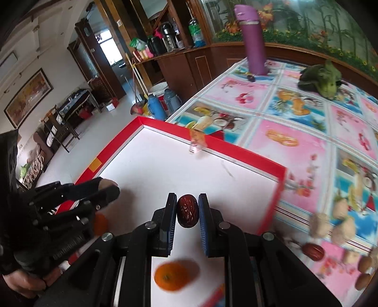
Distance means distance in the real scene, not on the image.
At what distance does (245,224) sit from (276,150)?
0.11 metres

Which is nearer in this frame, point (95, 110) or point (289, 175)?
point (289, 175)

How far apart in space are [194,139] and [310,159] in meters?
0.17

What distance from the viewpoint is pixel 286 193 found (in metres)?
0.14

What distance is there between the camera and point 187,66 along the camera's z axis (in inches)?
46.58

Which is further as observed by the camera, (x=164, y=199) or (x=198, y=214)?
(x=164, y=199)

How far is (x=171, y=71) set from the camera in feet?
4.39

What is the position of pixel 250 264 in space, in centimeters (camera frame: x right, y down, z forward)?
(2.7, 4.6, 4.7)

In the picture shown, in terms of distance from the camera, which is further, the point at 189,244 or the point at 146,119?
the point at 146,119

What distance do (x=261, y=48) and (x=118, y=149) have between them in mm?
439

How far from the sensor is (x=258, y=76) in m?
0.33

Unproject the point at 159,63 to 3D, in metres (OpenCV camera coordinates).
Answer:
(-0.309, -1.056, 1.325)

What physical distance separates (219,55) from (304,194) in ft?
4.48

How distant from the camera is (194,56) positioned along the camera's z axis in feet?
3.60

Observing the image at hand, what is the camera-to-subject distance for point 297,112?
0.675ft

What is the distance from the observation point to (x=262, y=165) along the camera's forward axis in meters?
0.15

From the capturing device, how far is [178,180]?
7.26 inches
